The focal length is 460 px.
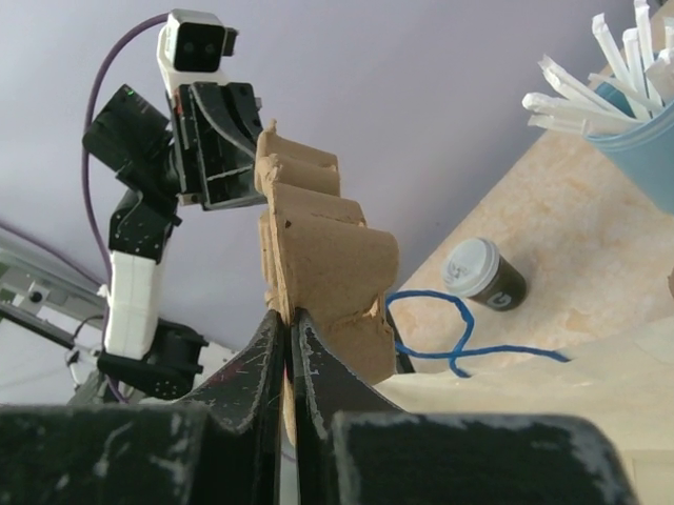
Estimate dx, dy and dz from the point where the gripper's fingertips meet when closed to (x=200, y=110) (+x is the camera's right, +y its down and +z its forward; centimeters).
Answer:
(-9.2, -13.3, 20.3)

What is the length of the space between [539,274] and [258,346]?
640 millimetres

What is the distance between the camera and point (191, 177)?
365mm

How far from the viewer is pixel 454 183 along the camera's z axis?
2.937ft

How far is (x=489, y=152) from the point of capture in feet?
2.864

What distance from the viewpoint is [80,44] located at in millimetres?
664

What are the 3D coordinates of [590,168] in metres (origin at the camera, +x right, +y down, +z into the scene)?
(0.368, -0.122, 0.690)

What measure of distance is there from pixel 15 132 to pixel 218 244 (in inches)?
15.40

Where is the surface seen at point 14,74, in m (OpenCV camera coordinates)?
(-0.505, -0.280, 0.670)

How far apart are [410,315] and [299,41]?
51.1 centimetres

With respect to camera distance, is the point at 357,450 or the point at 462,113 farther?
the point at 462,113

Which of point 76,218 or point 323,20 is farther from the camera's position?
point 76,218

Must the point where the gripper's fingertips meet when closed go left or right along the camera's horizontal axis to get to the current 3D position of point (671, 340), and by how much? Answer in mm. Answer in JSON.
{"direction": "right", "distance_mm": 177}

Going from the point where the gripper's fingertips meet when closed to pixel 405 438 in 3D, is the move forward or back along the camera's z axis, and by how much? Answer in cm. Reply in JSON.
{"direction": "back", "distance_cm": 11.6}

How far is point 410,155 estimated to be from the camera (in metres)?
0.852

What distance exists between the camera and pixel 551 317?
24.27 inches

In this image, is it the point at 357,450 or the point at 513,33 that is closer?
the point at 357,450

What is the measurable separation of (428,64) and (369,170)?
204mm

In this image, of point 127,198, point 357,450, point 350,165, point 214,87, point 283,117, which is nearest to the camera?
point 357,450

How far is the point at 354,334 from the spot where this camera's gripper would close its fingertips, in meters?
0.026

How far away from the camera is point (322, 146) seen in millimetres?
818

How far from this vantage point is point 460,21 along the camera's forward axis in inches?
29.53

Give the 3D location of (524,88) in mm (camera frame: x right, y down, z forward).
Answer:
(328, -287, 823)

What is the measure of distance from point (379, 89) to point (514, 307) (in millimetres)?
415

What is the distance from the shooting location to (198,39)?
1.173 ft

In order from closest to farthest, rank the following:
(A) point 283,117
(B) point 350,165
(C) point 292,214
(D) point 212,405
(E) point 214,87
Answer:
(D) point 212,405 → (C) point 292,214 → (E) point 214,87 → (A) point 283,117 → (B) point 350,165

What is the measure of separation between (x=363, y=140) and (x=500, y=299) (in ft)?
1.197
